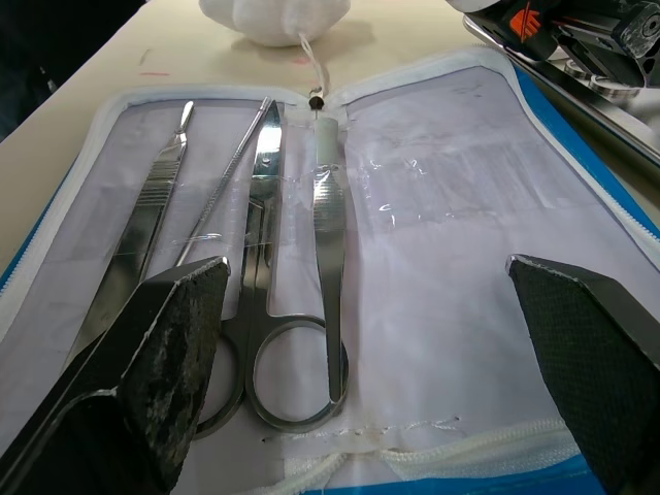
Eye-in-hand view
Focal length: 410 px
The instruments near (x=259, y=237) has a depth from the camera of 119 mm.
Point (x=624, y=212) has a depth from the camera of 107 mm.
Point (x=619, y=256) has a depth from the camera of 100 mm.
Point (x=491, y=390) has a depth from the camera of 85 mm.
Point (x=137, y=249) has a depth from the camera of 115 mm.
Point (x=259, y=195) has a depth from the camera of 131 mm.
